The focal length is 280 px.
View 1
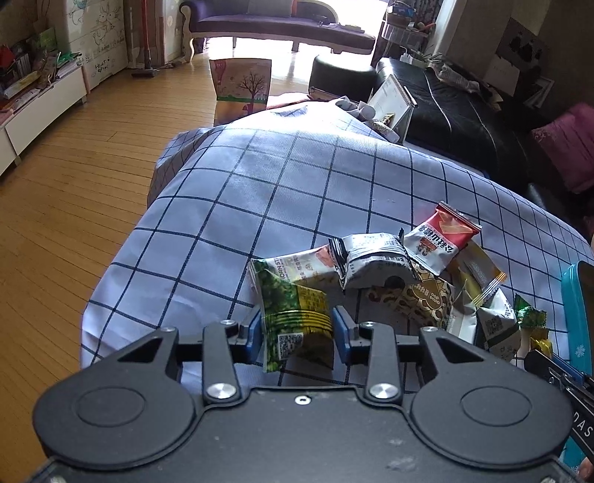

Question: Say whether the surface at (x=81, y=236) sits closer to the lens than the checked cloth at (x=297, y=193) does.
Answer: no

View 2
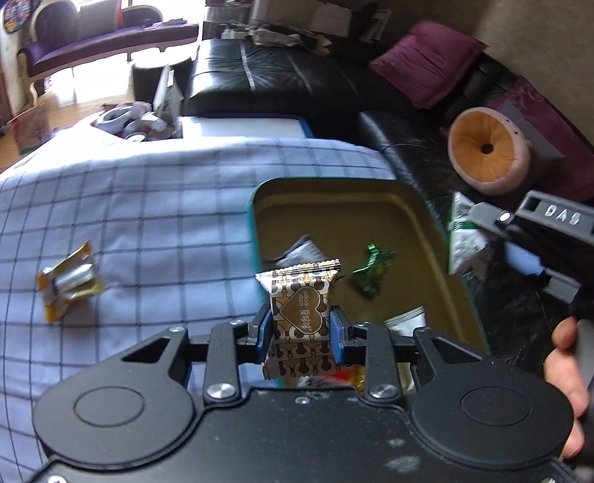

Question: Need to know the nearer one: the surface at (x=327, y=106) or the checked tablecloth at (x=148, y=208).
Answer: checked tablecloth at (x=148, y=208)

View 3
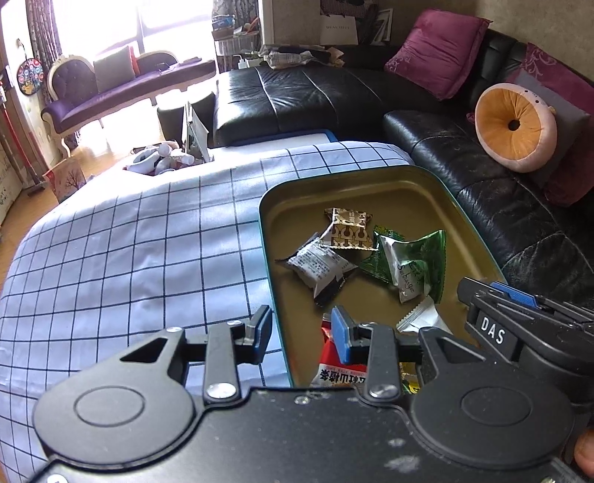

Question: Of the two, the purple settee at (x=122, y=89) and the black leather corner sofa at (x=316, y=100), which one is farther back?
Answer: purple settee

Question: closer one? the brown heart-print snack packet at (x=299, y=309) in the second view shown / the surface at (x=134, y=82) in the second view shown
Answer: brown heart-print snack packet at (x=299, y=309) in the second view shown

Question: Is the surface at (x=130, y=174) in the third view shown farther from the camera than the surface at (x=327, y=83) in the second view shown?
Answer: no

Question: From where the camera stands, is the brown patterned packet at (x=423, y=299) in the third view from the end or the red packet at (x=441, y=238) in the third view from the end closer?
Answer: brown patterned packet

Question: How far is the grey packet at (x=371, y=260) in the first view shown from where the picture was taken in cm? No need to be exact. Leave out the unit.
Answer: 17

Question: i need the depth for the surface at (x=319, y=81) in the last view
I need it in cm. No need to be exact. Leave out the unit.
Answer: 123

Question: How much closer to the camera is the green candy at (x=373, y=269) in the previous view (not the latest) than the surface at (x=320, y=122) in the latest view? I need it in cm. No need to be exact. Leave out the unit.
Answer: 79

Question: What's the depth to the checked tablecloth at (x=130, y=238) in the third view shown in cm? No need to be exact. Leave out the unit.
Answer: 27

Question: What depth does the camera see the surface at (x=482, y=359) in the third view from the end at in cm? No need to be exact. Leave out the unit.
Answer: 7

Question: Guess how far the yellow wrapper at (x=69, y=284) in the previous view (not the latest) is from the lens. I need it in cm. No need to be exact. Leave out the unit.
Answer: 17

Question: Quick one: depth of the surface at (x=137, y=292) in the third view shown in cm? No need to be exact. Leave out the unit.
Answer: 24

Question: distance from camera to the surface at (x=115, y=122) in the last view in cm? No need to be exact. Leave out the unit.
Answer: 211

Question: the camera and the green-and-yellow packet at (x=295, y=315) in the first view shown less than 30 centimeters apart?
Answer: yes

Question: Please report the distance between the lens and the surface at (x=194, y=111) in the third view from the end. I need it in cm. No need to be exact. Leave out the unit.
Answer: 137

